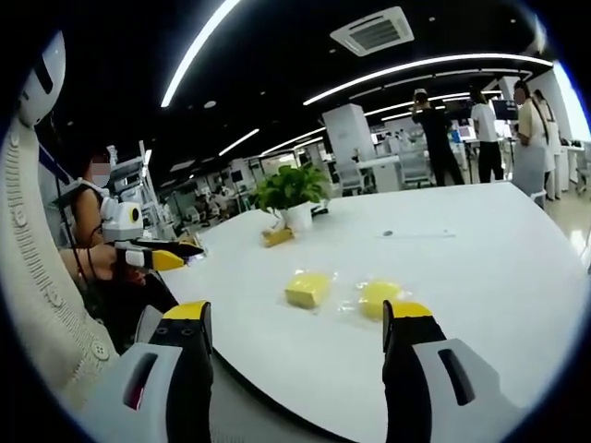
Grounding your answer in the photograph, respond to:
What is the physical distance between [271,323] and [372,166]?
10.840 ft

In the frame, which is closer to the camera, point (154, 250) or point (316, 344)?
point (154, 250)

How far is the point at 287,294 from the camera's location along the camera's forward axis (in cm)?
45.1

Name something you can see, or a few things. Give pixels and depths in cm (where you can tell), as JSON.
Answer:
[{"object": "seated person", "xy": [97, 231]}, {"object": "square block", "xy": [308, 289], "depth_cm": 42.2}, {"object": "potted plant", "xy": [293, 194], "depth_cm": 84.6}, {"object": "table", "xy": [480, 258]}, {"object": "round block", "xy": [378, 297], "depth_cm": 32.8}]

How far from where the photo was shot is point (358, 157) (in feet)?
16.341

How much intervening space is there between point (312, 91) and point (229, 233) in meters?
3.832

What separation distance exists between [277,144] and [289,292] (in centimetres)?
553.5

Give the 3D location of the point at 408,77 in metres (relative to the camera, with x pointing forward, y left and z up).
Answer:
(3.500, -2.941, 3.697)

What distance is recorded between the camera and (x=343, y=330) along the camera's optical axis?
32.0 cm

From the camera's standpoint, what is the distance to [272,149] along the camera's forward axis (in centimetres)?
549.8

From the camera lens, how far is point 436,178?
95.39 inches

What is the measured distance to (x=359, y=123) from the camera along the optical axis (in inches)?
195.30

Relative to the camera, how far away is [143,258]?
0.677ft

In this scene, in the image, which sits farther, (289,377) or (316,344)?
(316,344)

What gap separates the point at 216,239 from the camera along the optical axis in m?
1.320

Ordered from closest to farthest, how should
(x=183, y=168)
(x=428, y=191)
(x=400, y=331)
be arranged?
(x=400, y=331) → (x=428, y=191) → (x=183, y=168)

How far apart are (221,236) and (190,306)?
4.505 feet

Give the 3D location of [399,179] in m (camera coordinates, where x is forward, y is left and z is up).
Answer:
(2.975, -1.758, 0.666)
